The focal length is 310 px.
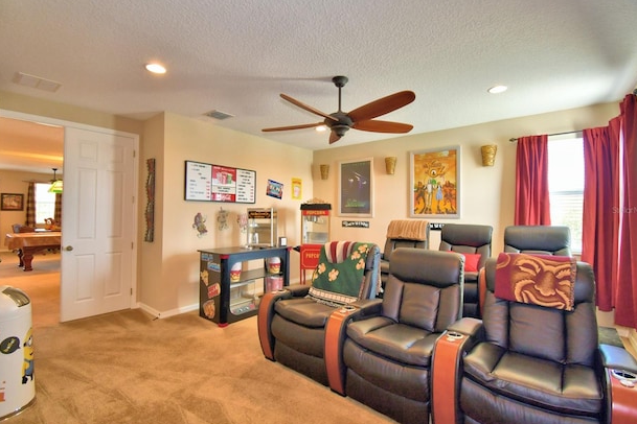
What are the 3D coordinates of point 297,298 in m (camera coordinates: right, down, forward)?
(-0.20, 0.83, 2.99)

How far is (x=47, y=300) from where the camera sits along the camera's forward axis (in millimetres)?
4561

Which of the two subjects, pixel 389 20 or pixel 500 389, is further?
pixel 389 20

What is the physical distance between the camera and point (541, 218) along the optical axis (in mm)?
3840

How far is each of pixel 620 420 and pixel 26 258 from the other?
9256 mm

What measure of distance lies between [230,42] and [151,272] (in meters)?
3.13

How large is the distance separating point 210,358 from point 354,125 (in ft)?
8.29

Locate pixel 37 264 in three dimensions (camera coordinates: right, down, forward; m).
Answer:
(-6.83, 1.28, 7.44)

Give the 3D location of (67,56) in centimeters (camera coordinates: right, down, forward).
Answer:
(-206, -127, 250)

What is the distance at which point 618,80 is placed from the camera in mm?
2955

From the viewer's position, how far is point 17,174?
369 inches

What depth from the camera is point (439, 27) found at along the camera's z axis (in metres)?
2.12

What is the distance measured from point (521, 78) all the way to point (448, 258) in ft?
6.26

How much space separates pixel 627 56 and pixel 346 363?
327 centimetres

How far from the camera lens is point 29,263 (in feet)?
21.9

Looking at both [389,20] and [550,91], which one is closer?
[389,20]

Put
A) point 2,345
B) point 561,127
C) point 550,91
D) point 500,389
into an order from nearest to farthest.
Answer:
point 500,389, point 2,345, point 550,91, point 561,127

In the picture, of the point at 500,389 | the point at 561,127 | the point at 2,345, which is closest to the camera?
the point at 500,389

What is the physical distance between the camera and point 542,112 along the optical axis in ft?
12.8

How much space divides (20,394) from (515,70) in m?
4.54

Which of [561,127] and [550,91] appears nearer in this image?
[550,91]

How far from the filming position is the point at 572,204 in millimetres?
3814

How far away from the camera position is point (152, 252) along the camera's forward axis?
4.06m
